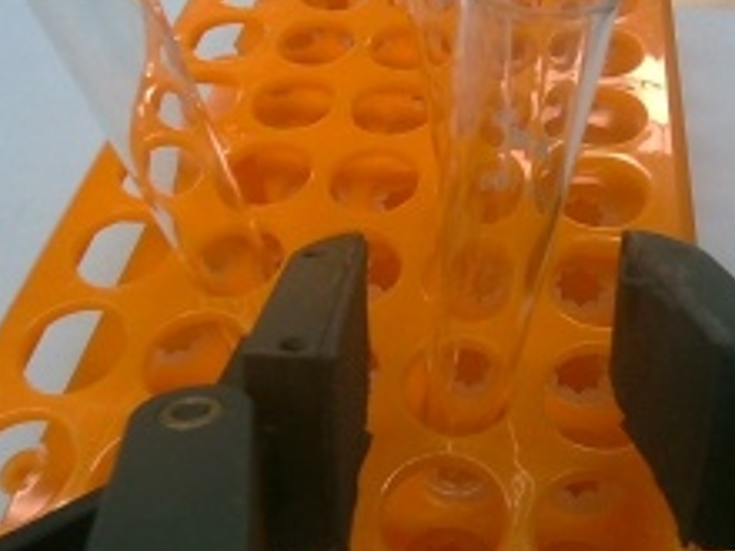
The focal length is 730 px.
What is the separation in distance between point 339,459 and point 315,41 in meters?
0.130

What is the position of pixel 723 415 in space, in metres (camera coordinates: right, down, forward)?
(0.036, 0.014, 0.070)

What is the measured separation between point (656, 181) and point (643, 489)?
64 mm

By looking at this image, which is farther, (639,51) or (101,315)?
(639,51)

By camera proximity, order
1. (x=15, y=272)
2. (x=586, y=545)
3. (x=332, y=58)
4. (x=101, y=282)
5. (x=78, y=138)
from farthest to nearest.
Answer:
(x=78, y=138), (x=15, y=272), (x=332, y=58), (x=101, y=282), (x=586, y=545)

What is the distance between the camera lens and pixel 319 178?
0.489 feet

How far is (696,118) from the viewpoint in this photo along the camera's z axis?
22.2 centimetres

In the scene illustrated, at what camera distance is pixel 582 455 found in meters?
0.106

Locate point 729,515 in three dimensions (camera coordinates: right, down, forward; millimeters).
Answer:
(39, 26, 74)

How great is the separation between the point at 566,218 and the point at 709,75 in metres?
0.137

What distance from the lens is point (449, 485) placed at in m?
0.107

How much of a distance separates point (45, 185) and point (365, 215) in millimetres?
133

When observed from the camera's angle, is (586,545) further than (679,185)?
No

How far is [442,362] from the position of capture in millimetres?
118

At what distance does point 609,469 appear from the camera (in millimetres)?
104

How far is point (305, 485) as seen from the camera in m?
0.077

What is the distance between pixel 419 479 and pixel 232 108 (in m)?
0.097

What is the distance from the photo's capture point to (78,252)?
14.6cm

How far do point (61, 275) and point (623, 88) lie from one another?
0.398ft

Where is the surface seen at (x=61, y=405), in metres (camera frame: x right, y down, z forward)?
(-0.050, 0.022, 0.124)

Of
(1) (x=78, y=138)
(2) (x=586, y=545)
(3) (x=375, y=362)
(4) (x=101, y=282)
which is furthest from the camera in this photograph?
(1) (x=78, y=138)

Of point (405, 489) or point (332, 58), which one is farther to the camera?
point (332, 58)

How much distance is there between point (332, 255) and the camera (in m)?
0.096
